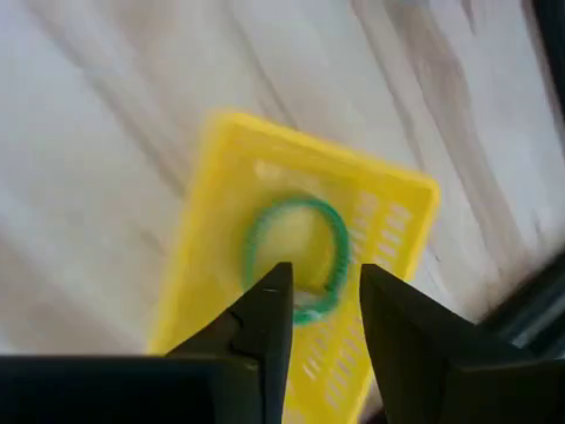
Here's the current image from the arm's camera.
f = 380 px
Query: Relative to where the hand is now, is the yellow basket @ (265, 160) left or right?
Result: Left.
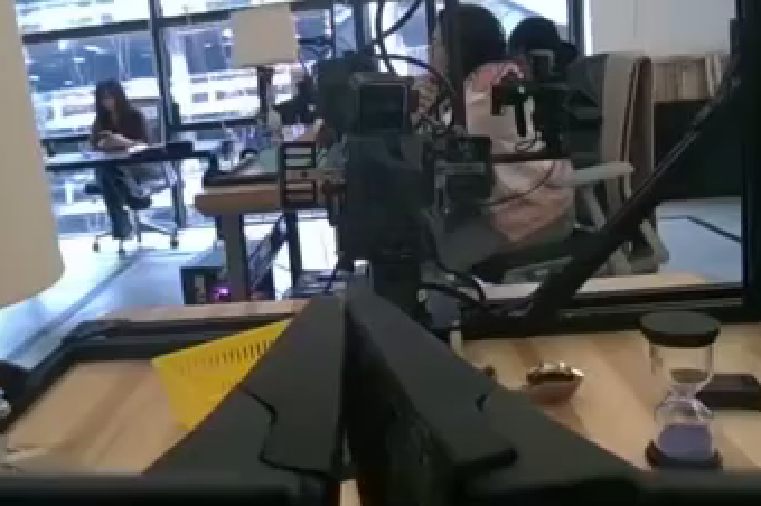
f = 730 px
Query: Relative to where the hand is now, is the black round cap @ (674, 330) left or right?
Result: Right.
